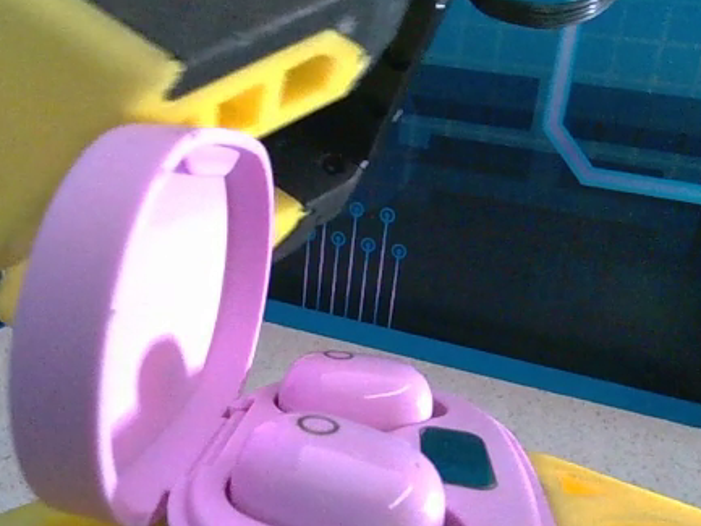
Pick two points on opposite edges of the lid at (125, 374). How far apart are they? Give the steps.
Physical size: about 3.5 cm
Edge pixels: (92, 515), (182, 132)
Size in pixels = sqrt((182 - 92)^2 + (515 - 132)^2) = 393 px
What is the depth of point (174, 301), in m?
0.08
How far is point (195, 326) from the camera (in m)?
0.09
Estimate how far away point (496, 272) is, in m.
0.68
